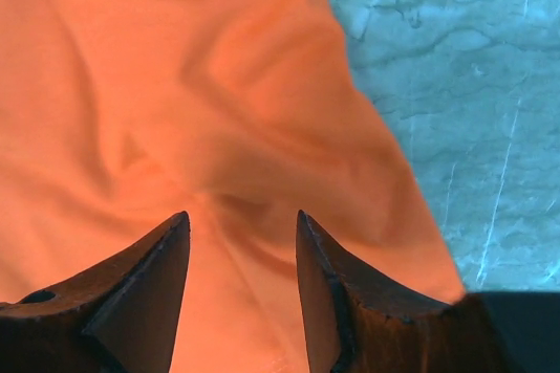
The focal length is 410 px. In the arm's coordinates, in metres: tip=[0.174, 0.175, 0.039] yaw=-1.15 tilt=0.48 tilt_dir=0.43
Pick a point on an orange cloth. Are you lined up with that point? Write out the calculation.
Orange cloth: pixel (117, 77)
Going straight down, the gripper lands at: (244, 192)
Offset right in the picture ≈ -0.049 m
Offset up in the picture ≈ 0.048 m
Picture right, in the arm's axes = (cos(yaw), sin(yaw)) = (cos(-1.15), sin(-1.15)) = (0.408, -0.913)
Picture up, in the arm's axes = (-sin(yaw), cos(yaw)) = (0.913, 0.408)
Move = offset right × picture right + offset up × picture up = -0.049 × (0.408, -0.913) + 0.048 × (0.913, 0.408) = (0.024, 0.064) m
Target = tip + move = (0.174, 0.175) + (0.024, 0.064) = (0.198, 0.239) m
Length of the move = √(0.024² + 0.064²) = 0.068 m
Lined up (within 0.02 m)? 0.068 ≥ 0.02, so no
